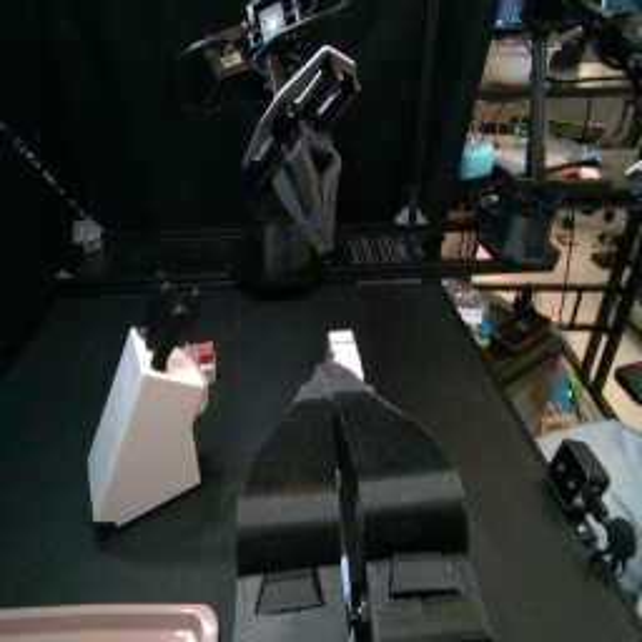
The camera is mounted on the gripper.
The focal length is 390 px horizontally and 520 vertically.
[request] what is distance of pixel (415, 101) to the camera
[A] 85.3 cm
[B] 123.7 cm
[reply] [A]
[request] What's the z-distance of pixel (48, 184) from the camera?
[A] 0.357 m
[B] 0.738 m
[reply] [B]
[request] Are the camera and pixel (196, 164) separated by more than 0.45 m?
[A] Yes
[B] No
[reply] [A]
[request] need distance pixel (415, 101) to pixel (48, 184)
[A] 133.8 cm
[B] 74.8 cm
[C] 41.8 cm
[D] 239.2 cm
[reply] [B]
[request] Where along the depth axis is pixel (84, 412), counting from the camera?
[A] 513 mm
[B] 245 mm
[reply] [A]
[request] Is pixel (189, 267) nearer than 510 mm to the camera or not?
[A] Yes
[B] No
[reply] [B]
